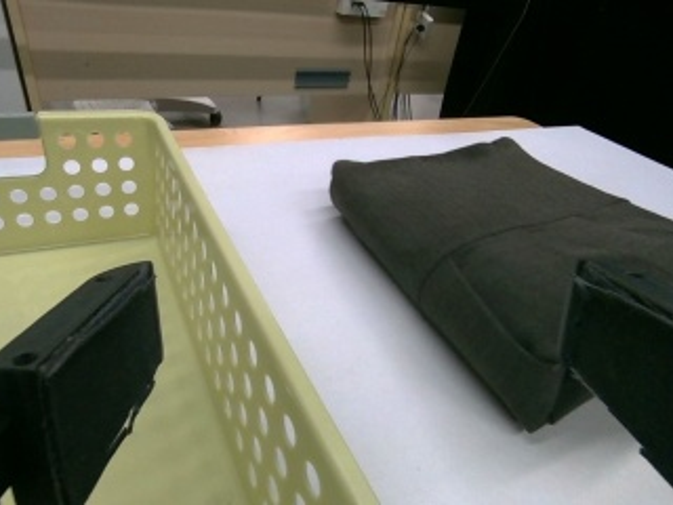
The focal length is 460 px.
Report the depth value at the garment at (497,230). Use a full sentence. The garment at (497,230) lies at roughly 279 mm from the camera.
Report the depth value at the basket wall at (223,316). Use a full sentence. The basket wall at (223,316) lies at roughly 175 mm from the camera.
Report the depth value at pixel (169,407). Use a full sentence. Pixel (169,407) lies at roughly 202 mm from the camera.
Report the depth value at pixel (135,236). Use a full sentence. Pixel (135,236) lies at roughly 297 mm from the camera.
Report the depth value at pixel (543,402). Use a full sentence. Pixel (543,402) lies at roughly 201 mm from the camera.
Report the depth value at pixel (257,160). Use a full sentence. Pixel (257,160) lies at roughly 431 mm from the camera.
